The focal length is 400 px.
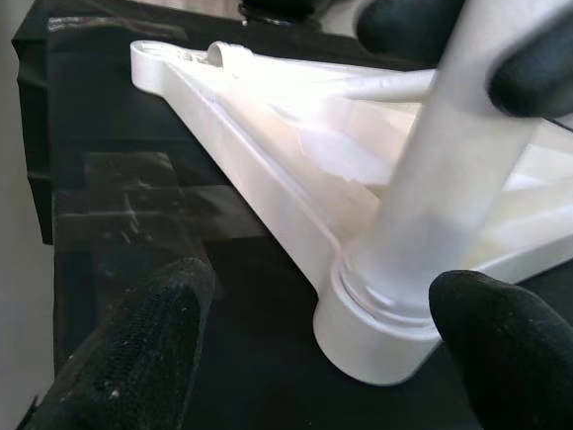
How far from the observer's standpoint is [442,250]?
0.415 ft

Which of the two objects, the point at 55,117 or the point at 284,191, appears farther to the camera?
the point at 55,117

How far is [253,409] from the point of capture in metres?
0.14

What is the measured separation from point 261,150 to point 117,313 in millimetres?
177

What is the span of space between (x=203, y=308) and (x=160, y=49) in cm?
33.6

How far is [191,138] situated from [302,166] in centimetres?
11.6

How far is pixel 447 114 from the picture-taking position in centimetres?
11.0

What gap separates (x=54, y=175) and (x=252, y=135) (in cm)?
11.6

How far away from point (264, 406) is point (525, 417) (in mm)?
94

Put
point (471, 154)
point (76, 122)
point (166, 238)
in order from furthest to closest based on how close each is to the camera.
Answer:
point (76, 122) > point (166, 238) > point (471, 154)

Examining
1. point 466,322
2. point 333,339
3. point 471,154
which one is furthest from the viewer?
point 333,339

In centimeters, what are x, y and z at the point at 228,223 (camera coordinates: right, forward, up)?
(-3.3, 22.4, -0.6)

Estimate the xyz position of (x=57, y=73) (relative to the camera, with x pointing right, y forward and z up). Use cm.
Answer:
(-19.6, 34.4, 12.1)

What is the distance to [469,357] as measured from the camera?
8.0 centimetres

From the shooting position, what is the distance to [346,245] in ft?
0.52

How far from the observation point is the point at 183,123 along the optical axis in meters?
0.32

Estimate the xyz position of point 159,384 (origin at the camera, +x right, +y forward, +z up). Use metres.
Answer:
(-0.021, 0.065, -0.028)

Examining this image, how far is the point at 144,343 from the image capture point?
0.07 meters

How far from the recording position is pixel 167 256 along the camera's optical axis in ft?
0.63

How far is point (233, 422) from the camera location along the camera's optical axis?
0.422 feet

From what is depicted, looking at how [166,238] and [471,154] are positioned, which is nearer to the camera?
[471,154]

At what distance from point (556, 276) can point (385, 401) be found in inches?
7.10

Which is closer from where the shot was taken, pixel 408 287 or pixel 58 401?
pixel 58 401
